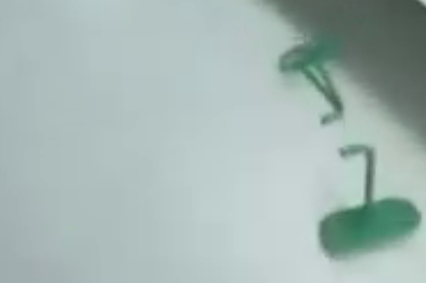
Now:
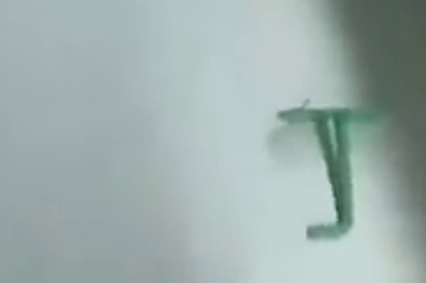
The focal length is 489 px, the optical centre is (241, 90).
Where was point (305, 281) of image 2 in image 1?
[334, 150]
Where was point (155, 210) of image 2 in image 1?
[226, 143]
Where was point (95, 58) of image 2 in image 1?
[150, 79]
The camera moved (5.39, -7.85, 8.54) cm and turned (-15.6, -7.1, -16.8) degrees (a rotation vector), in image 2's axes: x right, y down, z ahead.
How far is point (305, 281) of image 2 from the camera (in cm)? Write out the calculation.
Same point in image 1: (334, 150)
Lens distortion: too large to triangulate
Depth ≈ 14.7 cm
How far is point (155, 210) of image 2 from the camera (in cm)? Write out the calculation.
Same point in image 1: (226, 143)
Lens distortion: small
With the camera's turn undone = (226, 143) rotated by (15.6, 7.1, 16.8) degrees = (291, 13)
Shift in y = 13 - 210 = -197 px
Pixels from centre = 13 - 90 = -77 px
Depth = (focal length × move down - pixels from centre × move ahead) / shift = (489 × (-7.85) - (-77) × 8.54) / (-197) = (-3838.65 - (-657.58)) / (-197) = -3181.07 / (-197) = 16.1 cm
